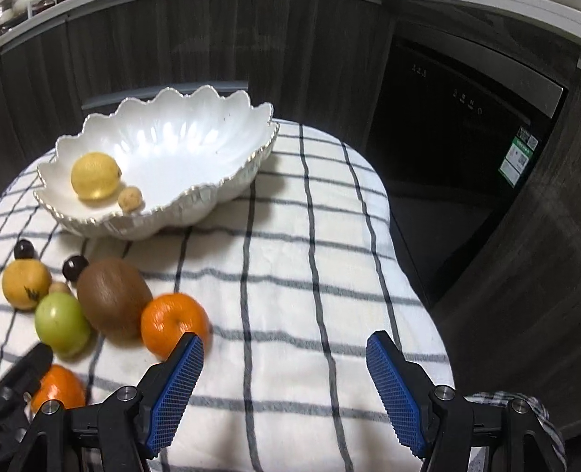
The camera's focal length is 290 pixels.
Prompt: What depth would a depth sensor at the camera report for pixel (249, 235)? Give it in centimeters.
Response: About 27.1 cm.

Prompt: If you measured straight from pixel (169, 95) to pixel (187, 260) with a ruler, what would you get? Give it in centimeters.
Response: Just about 28.1 cm.

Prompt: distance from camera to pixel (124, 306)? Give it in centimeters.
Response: Estimated at 16.4 cm.

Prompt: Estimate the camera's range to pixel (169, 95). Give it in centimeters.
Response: Somewhere near 36.9 cm.

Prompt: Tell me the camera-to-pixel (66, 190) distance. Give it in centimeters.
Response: Looks like 25.6 cm.

